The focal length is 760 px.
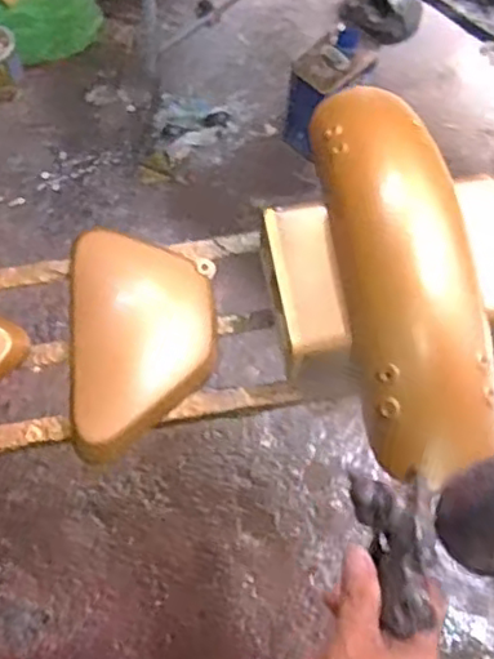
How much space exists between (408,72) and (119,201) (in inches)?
26.83

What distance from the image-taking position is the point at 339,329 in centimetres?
72.5

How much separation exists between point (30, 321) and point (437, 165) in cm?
90.5

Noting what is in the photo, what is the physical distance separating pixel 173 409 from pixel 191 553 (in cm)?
58.2

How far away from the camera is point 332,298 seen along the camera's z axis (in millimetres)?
733

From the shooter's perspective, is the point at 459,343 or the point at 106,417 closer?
the point at 459,343

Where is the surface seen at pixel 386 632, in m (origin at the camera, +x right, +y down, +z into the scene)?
(0.080, 0.175, 0.458)

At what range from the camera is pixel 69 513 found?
132.8cm

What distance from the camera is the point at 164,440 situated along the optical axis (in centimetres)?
133.4

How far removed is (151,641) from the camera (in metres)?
1.251

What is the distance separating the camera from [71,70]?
166.6cm

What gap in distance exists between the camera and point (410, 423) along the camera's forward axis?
70.3 cm

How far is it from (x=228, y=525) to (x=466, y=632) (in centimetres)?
40.5

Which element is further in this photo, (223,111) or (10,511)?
(223,111)

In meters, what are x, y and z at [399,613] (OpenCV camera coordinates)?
(0.087, 0.162, 0.453)

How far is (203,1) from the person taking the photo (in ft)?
5.324

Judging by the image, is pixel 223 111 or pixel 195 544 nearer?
pixel 195 544

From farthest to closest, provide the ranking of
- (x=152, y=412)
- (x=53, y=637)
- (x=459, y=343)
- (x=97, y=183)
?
(x=97, y=183), (x=53, y=637), (x=152, y=412), (x=459, y=343)

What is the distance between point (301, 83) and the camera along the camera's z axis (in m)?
1.376

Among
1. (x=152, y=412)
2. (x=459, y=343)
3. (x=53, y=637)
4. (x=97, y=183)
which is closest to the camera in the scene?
(x=459, y=343)

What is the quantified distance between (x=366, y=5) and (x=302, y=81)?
1.251ft

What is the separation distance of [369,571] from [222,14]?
1486 millimetres

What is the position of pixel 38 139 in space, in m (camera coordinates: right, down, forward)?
(-0.472, -0.428, 1.681)
